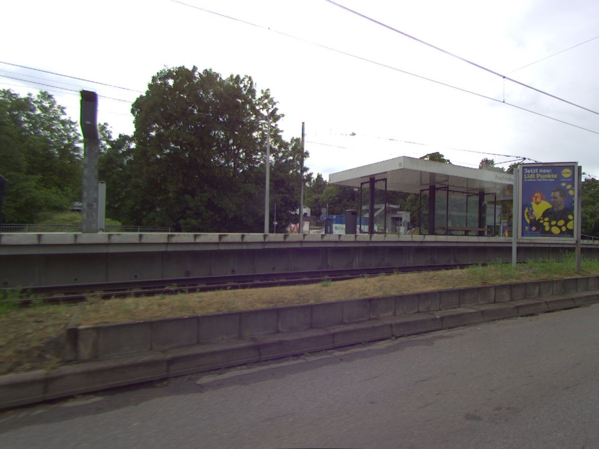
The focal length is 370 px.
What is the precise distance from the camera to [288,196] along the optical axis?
3438cm

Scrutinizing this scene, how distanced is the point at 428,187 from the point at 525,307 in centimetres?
1085

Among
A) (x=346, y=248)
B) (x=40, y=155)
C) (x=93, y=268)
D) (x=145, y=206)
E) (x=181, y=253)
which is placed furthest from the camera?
(x=40, y=155)

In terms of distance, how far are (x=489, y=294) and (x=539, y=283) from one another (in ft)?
5.41

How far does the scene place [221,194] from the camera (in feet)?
104

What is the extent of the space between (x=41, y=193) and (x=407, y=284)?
157 ft

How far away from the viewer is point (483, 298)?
6712mm

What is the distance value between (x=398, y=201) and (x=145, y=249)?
6673cm

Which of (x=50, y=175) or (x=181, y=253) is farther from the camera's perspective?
(x=50, y=175)

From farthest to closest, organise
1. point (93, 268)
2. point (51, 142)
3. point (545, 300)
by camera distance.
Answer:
point (51, 142), point (93, 268), point (545, 300)

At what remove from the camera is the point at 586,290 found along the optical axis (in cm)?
800

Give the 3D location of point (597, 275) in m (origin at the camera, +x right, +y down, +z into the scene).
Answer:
(7.38, 1.22, 8.71)

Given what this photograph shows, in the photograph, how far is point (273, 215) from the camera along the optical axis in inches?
1202

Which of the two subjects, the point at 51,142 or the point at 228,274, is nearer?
the point at 228,274

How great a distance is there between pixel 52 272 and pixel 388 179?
41.2 feet

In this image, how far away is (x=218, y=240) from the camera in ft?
30.7

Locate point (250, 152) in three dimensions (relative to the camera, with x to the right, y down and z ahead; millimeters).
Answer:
(-4998, -7052, 38159)

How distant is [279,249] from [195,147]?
2459cm

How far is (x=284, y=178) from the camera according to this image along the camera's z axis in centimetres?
3415

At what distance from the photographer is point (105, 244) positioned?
822 cm

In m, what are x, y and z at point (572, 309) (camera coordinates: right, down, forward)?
(5.28, 1.58, 6.84)

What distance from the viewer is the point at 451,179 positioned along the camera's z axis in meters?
15.8
